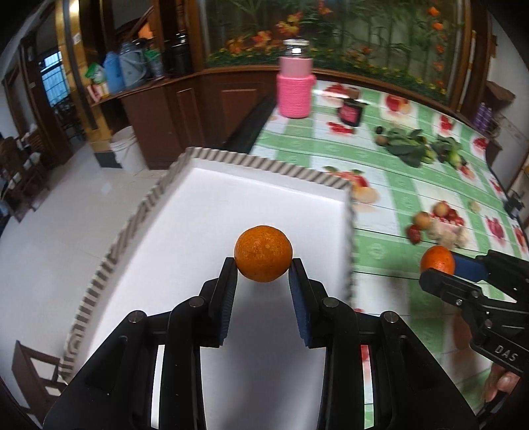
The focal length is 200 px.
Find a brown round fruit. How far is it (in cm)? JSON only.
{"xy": [263, 251], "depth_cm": 10.5}
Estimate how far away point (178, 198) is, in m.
0.245
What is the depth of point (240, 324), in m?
0.162
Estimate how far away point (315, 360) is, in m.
0.140
